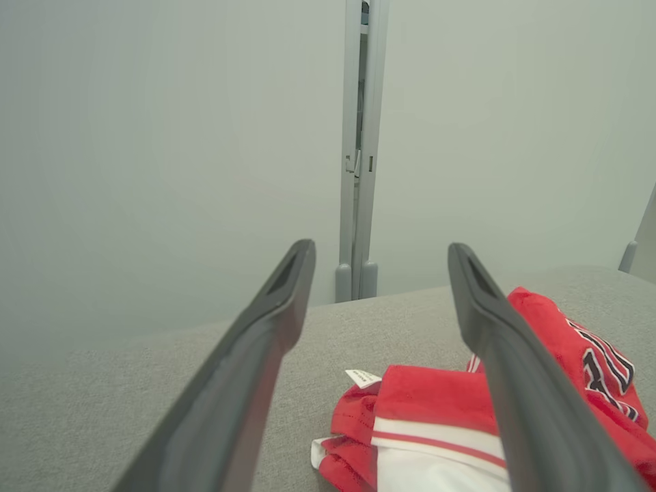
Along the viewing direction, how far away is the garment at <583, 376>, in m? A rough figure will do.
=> It's roughly 0.18m from the lens.
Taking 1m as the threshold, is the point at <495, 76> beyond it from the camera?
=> Nope.
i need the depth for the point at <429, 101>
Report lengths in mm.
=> 699mm from the camera.
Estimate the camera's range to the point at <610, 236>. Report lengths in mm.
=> Depth: 1010mm.
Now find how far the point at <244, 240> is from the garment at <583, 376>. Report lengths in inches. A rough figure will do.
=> Just about 25in.
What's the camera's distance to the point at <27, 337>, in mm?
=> Somewhere near 708mm.
